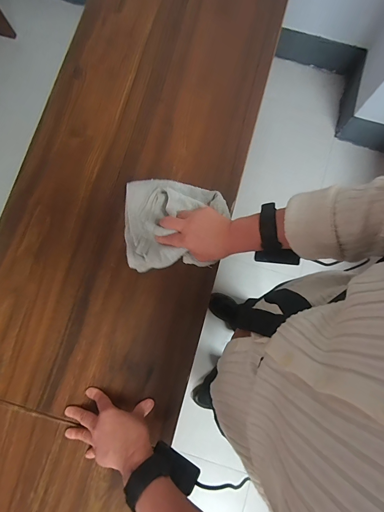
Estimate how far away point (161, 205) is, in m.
0.491
